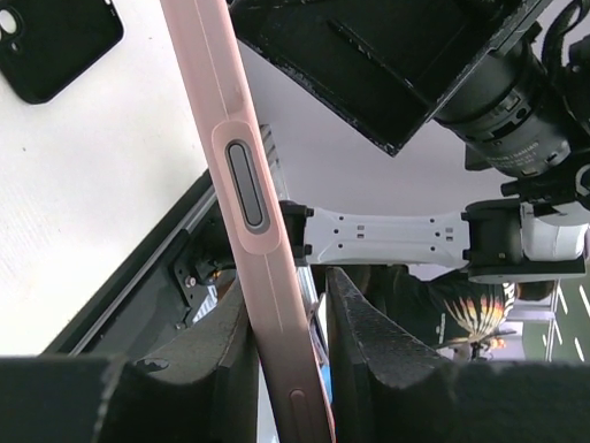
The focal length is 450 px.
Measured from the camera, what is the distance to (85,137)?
42.0 centimetres

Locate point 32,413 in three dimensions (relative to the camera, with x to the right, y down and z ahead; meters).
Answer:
(-0.019, 0.014, 0.032)

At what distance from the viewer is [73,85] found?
408 millimetres

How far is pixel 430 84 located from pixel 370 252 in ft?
1.225

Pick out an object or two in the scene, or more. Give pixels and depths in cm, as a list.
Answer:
- pink-cased phone (235,134): 8.6 cm

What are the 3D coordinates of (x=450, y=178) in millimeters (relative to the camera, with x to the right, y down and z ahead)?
(286, -78, 826)

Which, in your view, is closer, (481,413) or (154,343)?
(481,413)

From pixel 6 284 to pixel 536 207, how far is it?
38.7 cm

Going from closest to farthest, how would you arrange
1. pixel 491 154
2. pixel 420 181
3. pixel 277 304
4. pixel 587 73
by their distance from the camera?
pixel 277 304, pixel 587 73, pixel 491 154, pixel 420 181

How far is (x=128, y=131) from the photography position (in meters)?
0.479

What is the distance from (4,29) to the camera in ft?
1.125

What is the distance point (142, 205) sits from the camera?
1.632 ft

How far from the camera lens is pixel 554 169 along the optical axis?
27.1cm

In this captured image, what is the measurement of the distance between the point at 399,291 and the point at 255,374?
6.914 ft

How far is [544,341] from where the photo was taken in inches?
153.19

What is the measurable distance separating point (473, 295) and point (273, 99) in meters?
1.595

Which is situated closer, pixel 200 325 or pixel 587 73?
pixel 200 325

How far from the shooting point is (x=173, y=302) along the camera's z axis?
1.780 feet
